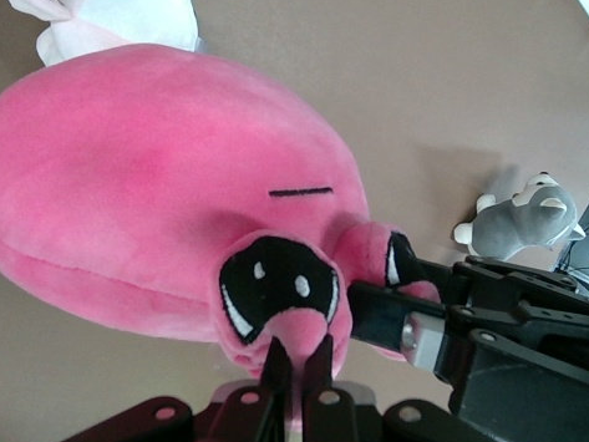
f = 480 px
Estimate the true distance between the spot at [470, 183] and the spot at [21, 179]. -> About 30.9 in apart.
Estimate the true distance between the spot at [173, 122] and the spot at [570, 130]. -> About 38.7 in apart.
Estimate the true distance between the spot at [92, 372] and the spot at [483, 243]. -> About 25.7 in apart.
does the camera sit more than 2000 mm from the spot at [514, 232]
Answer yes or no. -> No
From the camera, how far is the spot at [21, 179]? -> Roughly 7.0 in.
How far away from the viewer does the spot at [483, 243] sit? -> 33.6 in or so.
